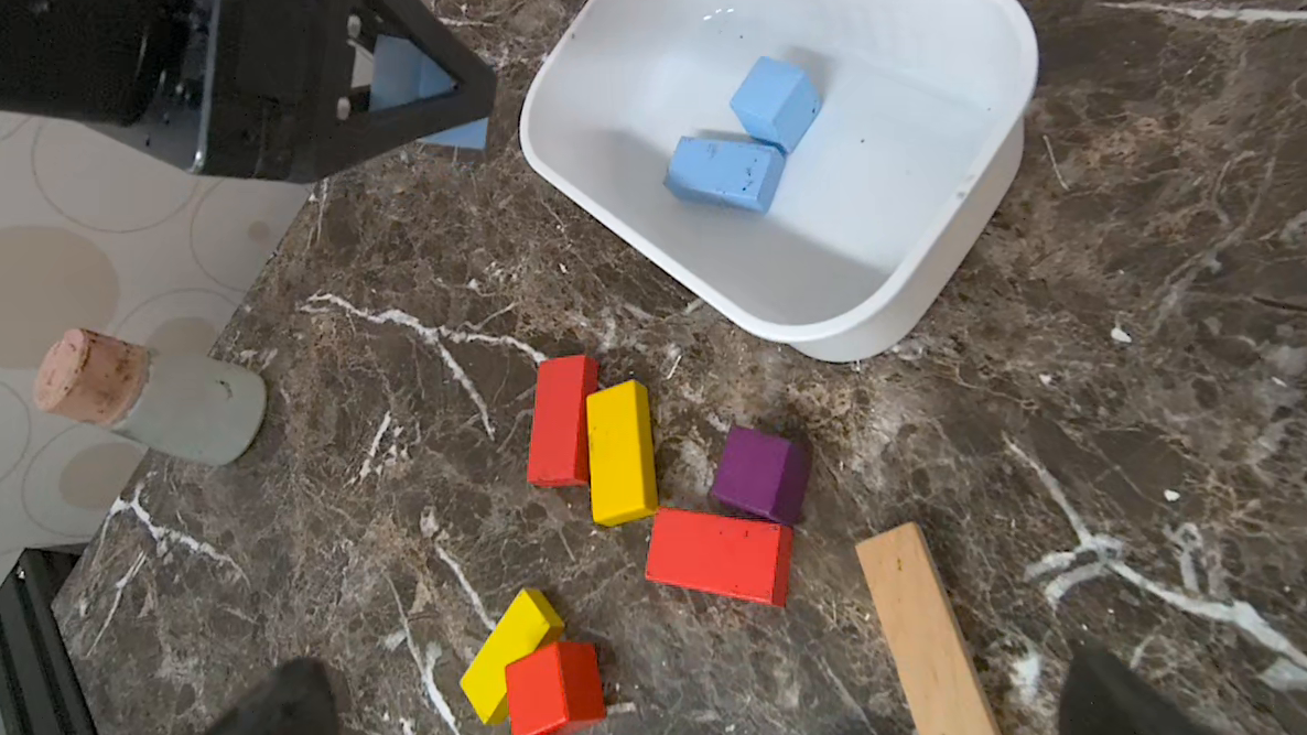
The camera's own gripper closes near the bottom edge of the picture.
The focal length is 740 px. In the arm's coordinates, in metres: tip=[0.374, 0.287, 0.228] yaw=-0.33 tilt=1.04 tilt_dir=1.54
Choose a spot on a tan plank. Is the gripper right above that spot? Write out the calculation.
Tan plank: at (952, 714)
Where the gripper would land: (966, 708)
Offset right in the image ≈ -0.005 m
Offset up in the image ≈ -0.002 m
Image right, in the arm's axes = (cos(yaw), sin(yaw)) = (cos(-0.33), sin(-0.33)) = (0.946, -0.324)
Image up, in the arm's axes = (-sin(yaw), cos(yaw)) = (0.324, 0.946)
Move = offset right * image right + offset up * image up = -0.005 * (0.946, -0.324) + (-0.002) * (0.324, 0.946) = (-0.005, 0.000) m
Goal = tip + move = (0.374, 0.287) + (-0.005, 0.000) = (0.369, 0.287) m
Length of the move = sqrt((-0.005)^2 + 0.000^2) = 0.005 m
Lined up (within 0.02 m)? 0.005 < 0.02, so yes
